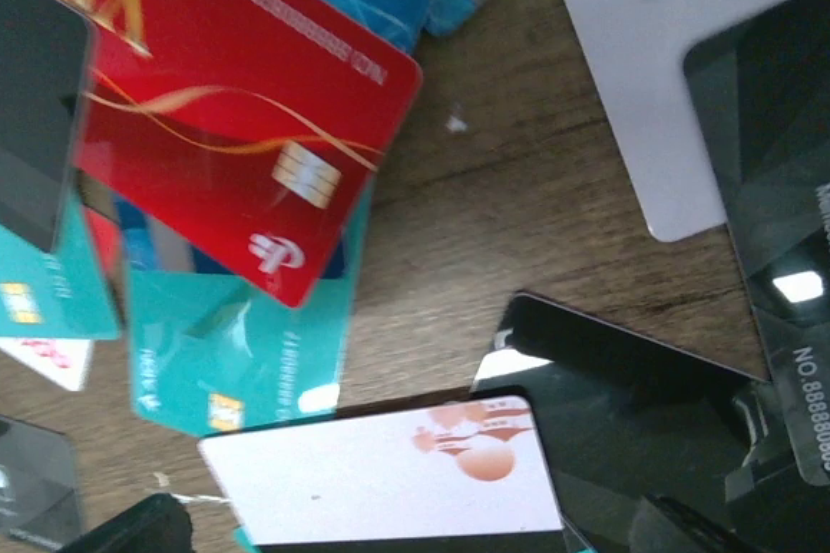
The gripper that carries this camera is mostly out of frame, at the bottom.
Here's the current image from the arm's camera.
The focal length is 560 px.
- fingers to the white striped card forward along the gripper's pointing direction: 0.036 m.
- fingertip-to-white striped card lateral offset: Left by 0.008 m.
